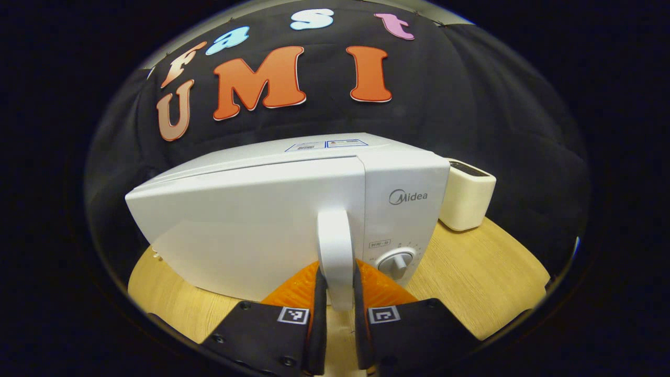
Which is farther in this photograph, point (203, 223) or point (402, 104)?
point (402, 104)

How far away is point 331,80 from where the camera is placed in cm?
44.6

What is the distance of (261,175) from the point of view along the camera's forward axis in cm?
9.6

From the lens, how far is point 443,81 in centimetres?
41.5

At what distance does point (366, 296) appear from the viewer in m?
0.077

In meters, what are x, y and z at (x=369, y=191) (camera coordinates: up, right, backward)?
(-0.001, 0.021, -0.103)

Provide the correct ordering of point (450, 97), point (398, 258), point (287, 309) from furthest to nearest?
point (450, 97), point (398, 258), point (287, 309)

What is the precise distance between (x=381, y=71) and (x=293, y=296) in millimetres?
664

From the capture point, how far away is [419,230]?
4.89 inches

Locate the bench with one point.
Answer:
[471, 273]

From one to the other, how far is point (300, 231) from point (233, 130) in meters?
0.603

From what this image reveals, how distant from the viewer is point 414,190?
4.19 inches

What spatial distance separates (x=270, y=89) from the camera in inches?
17.38

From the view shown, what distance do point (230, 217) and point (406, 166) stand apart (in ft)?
0.420

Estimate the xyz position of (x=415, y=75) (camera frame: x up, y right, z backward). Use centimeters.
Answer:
(48.1, 29.6, -42.0)

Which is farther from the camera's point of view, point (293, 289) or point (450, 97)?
point (450, 97)

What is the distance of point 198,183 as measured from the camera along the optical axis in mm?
96

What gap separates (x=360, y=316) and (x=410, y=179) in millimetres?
97
